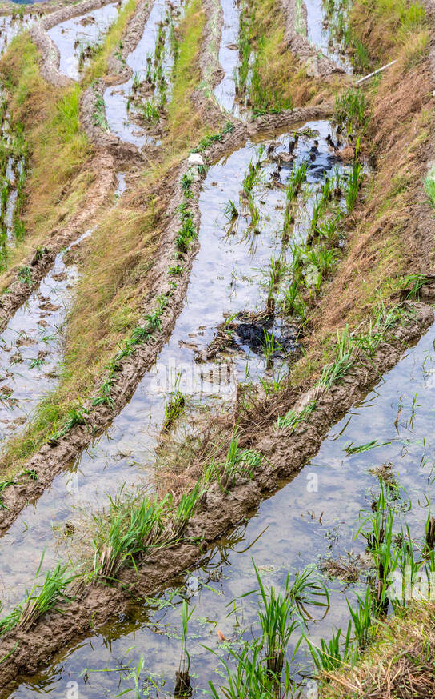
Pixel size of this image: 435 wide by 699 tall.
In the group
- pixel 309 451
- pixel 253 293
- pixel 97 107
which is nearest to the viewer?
pixel 309 451

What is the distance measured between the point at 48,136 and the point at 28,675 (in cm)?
1065

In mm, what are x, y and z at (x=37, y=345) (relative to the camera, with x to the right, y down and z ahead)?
(-1633, -37, 7010)

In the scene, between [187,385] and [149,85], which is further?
[149,85]

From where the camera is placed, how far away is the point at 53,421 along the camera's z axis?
5524 millimetres

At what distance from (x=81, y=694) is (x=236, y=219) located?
5842 mm

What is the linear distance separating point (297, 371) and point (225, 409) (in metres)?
0.68

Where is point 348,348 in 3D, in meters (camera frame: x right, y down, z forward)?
(0.92, 0.00, 5.50)

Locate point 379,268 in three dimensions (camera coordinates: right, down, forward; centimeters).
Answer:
(138, -68, 676)

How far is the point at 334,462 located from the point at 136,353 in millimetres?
1961

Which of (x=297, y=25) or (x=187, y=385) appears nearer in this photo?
(x=187, y=385)

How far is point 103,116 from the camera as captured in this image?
12261mm

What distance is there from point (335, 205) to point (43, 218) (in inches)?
150

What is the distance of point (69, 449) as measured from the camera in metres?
5.00

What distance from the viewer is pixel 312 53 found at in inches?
529

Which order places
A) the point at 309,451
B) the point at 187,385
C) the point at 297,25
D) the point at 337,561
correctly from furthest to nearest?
1. the point at 297,25
2. the point at 187,385
3. the point at 309,451
4. the point at 337,561

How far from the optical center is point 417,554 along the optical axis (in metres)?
3.84

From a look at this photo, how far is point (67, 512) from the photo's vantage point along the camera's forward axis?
4494mm

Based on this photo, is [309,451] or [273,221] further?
[273,221]

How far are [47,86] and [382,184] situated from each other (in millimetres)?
8133

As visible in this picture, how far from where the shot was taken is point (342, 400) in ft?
16.9

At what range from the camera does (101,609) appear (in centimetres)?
371

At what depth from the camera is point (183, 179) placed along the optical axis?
8.97m
